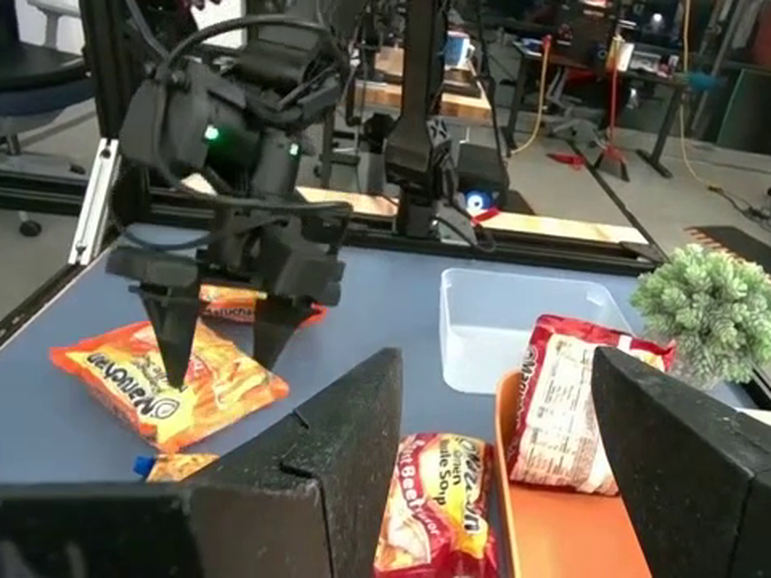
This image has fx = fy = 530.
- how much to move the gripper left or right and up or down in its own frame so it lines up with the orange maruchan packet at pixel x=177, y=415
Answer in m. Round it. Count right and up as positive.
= -0.22, -0.17
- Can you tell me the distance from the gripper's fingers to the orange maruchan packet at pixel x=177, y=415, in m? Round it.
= 0.36
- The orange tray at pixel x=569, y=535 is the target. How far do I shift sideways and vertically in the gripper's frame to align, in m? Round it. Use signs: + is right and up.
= 0.07, -0.24
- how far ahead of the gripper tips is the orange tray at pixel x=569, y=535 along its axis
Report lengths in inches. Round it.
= 8
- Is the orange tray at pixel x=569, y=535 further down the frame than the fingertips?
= yes
